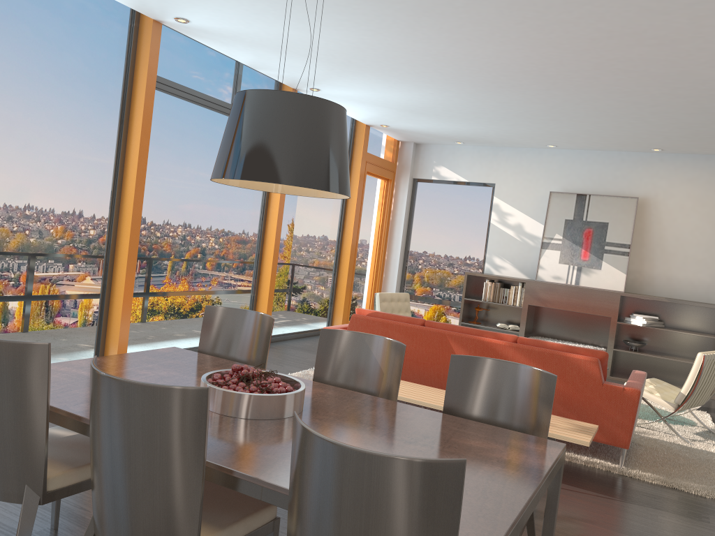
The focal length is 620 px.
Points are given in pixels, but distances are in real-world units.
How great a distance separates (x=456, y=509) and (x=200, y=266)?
5.58 metres

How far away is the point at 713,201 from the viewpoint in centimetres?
832

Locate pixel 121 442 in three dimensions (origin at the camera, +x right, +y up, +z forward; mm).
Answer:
(-679, -516, 1778)

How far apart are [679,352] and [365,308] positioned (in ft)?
15.0

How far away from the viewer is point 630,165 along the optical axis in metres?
8.80

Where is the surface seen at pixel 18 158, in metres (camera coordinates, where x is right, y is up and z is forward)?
(-2.58, 0.80, 4.71)

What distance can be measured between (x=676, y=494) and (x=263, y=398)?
324 centimetres

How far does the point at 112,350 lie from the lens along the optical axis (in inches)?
219

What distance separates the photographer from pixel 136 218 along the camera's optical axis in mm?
5542

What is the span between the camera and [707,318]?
818 cm

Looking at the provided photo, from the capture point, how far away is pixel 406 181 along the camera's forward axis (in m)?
10.2

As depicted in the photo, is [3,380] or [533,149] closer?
[3,380]

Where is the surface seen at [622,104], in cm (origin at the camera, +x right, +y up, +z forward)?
(272, 163, 636)

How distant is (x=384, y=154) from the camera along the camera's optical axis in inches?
395

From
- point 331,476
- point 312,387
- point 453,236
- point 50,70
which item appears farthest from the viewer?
point 453,236

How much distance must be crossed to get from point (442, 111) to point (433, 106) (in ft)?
0.81

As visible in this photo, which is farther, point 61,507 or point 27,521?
point 61,507

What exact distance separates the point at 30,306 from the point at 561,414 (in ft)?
13.8

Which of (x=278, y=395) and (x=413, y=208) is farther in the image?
(x=413, y=208)

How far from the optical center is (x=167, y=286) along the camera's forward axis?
6.26m

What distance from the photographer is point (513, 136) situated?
870cm

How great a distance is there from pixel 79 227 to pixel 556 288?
6.13 m

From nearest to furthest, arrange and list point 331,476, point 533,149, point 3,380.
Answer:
point 331,476
point 3,380
point 533,149
